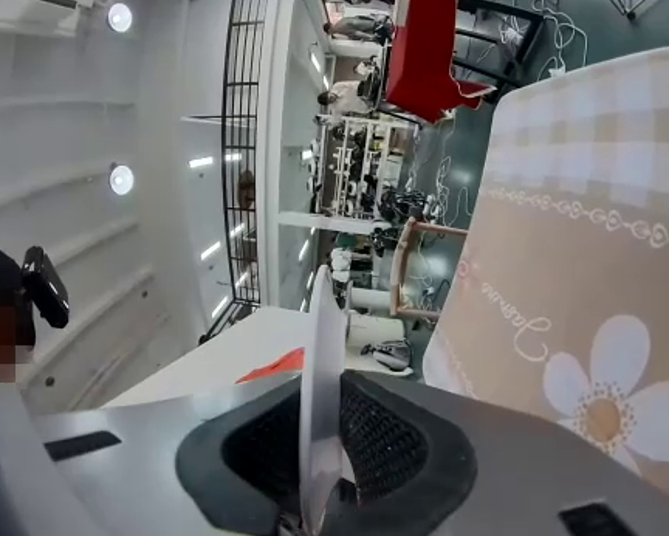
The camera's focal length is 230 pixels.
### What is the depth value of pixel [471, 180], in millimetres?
1525 mm

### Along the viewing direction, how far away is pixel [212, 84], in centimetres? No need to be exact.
365 cm

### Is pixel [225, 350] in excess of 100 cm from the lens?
Yep

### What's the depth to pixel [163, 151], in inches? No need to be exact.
169 in

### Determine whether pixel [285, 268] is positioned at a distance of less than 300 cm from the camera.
Nope

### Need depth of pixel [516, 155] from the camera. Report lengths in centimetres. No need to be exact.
27 cm

